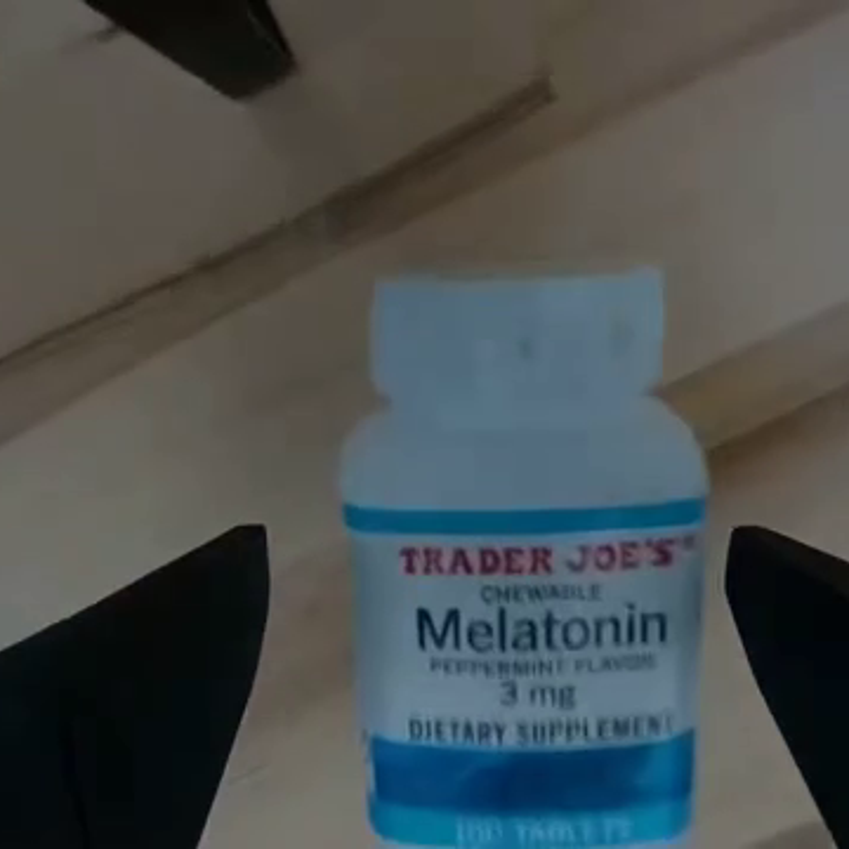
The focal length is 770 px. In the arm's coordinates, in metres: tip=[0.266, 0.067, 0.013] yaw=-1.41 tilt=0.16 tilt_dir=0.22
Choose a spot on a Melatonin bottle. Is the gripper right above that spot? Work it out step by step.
Melatonin bottle: pixel (522, 555)
Spot straight below the gripper: (512, 565)
Offset right in the image ≈ 0.000 m
Offset up in the image ≈ 0.007 m
Image right, in the arm's axes = (cos(yaw), sin(yaw)) = (cos(-1.41), sin(-1.41)) = (0.160, -0.987)
Image up, in the arm's axes = (-sin(yaw), cos(yaw)) = (0.987, 0.160)
Move = offset right · image right + offset up · image up = 0.000 · (0.160, -0.987) + 0.007 · (0.987, 0.160) = (0.007, 0.001) m
Target = tip + move = (0.266, 0.067) + (0.007, 0.001) = (0.273, 0.068) m
Distance to move = √(0.007² + 0.001²) = 0.007 m
Lined up (within 0.02 m)? 0.007 < 0.02, so yes
